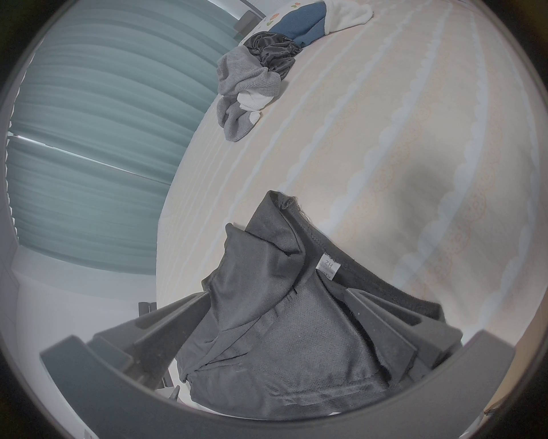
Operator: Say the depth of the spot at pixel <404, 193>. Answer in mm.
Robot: Approximately 94 mm.
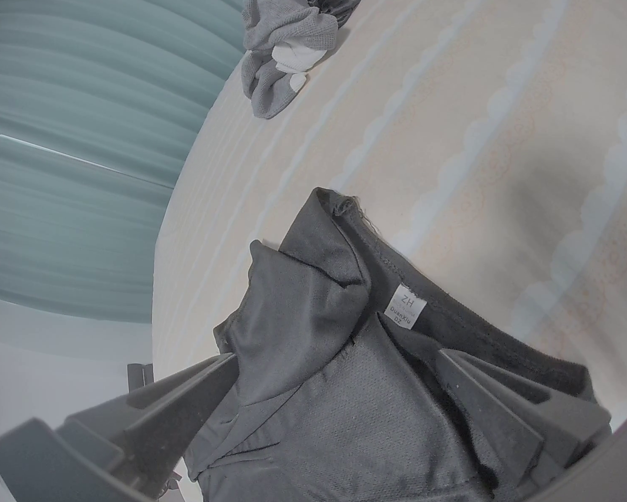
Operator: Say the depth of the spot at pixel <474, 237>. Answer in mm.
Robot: Approximately 96 mm.
